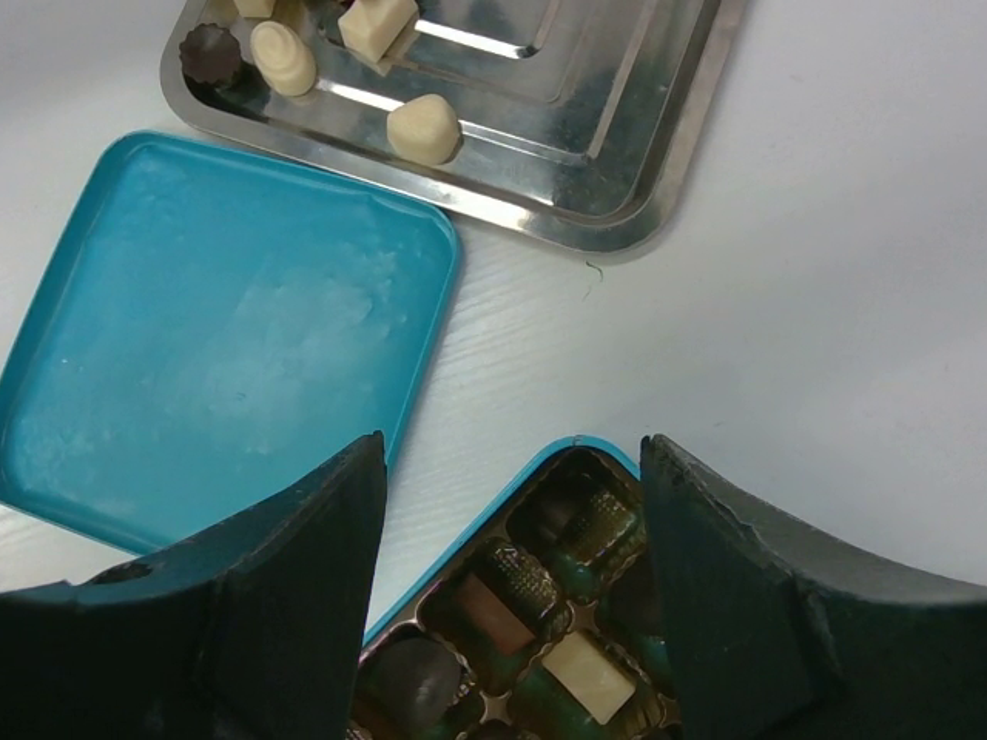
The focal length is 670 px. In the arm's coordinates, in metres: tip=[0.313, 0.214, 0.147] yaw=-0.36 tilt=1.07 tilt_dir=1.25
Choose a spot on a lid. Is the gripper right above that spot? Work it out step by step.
Lid: at (224, 347)
Spot straight below the gripper: (528, 464)
Gap right in the image: about -0.143 m
Gap up in the image: about 0.056 m
Image right, in the arm's axes = (cos(yaw), sin(yaw)) = (cos(-0.36), sin(-0.36)) = (0.936, -0.352)
Image up, in the arm's axes = (-sin(yaw), cos(yaw)) = (0.352, 0.936)
Move = gap right * image right + gap up * image up = -0.143 * (0.936, -0.352) + 0.056 * (0.352, 0.936) = (-0.114, 0.103) m
Target = tip + move = (0.313, 0.214) + (-0.114, 0.103) = (0.199, 0.317) m
Length of the move = sqrt((-0.114)^2 + 0.103^2) = 0.154 m
Lined up (within 0.02 m)? 0.154 >= 0.02, so no
